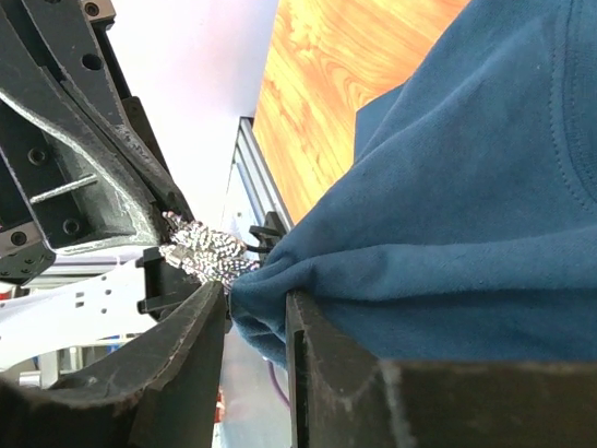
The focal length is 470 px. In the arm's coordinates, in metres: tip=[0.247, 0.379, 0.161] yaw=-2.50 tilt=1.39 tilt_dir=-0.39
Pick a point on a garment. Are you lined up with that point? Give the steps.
Garment: at (513, 193)
Going straight down, the gripper lands at: (583, 289)
Error right in the picture ≈ 0.028 m (measured parallel to the ground, though from here the point appears left of the landing spot)
Error up in the picture ≈ 0.031 m
Picture right, in the arm's axes = (cos(yaw), sin(yaw)) = (cos(-2.50), sin(-2.50)) = (-0.801, -0.598)
Picture up, in the arm's axes = (-sin(yaw), cos(yaw)) = (0.598, -0.801)
Move = error right × picture right + error up × picture up = 0.028 × (-0.801, -0.598) + 0.031 × (0.598, -0.801) = (-0.004, -0.042) m
New position = tip + move = (0.247, 0.379) + (-0.004, -0.042) = (0.243, 0.337) m
Distance to move = √((-0.004)² + (-0.042)²) = 0.042 m
Lined up (within 0.02 m)? 0.042 ≥ 0.02, so no
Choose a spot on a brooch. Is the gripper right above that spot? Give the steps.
Brooch: at (202, 248)
Going straight down, the gripper lands at: (583, 289)
Error right in the picture ≈ 0.010 m (measured parallel to the ground, though from here the point appears left of the landing spot)
Error up in the picture ≈ 0.013 m
Picture right, in the arm's axes = (cos(yaw), sin(yaw)) = (cos(-2.50), sin(-2.50)) = (-0.801, -0.598)
Picture up, in the arm's axes = (-sin(yaw), cos(yaw)) = (0.598, -0.801)
Move = error right × picture right + error up × picture up = 0.010 × (-0.801, -0.598) + 0.013 × (0.598, -0.801) = (0.000, -0.016) m
New position = tip + move = (0.247, 0.379) + (0.000, -0.016) = (0.247, 0.363) m
Distance to move = √(0.000² + (-0.016)²) = 0.016 m
Lined up (within 0.02 m)? 0.016 < 0.02, so yes
